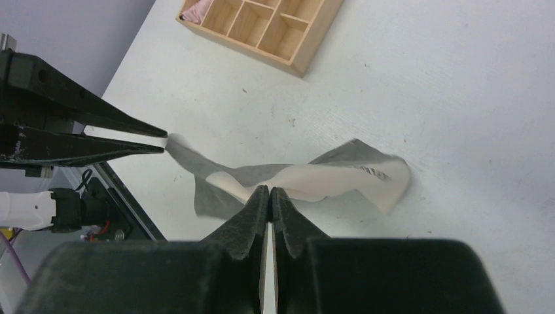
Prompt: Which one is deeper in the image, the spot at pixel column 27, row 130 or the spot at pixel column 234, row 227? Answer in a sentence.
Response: Of the spot at pixel column 234, row 227 and the spot at pixel column 27, row 130, the camera is farther from the spot at pixel column 27, row 130.

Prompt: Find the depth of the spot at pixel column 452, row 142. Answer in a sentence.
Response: Measured from the camera, the spot at pixel column 452, row 142 is 39.2 cm away.

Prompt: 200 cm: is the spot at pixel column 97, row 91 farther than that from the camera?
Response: no

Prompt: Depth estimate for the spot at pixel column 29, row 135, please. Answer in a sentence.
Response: From the viewpoint of this photo, the spot at pixel column 29, row 135 is 16.9 cm away.

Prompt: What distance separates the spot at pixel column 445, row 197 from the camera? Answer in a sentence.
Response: The distance between the lens and the spot at pixel column 445, row 197 is 38.7 cm.

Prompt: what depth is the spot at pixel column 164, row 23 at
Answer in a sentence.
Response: From where the picture was taken, the spot at pixel column 164, row 23 is about 69.3 cm away.

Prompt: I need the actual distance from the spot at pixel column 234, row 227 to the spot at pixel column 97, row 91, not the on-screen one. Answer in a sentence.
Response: Measured in 3D, the distance from the spot at pixel column 234, row 227 to the spot at pixel column 97, row 91 is 88.5 cm.

